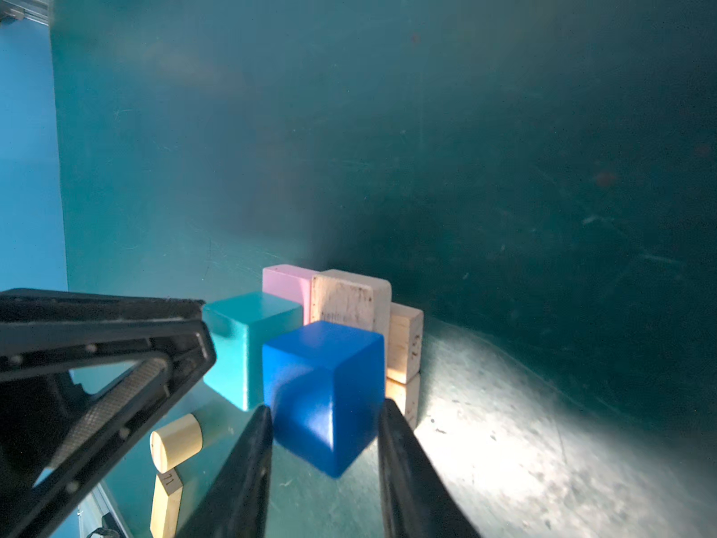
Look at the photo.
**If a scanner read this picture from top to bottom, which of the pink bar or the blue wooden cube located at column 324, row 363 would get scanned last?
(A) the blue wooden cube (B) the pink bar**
A

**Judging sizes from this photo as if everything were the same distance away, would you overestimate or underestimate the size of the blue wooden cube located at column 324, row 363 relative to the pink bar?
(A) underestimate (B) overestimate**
B

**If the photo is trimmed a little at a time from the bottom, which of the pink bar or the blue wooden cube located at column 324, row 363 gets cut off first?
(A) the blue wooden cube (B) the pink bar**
A

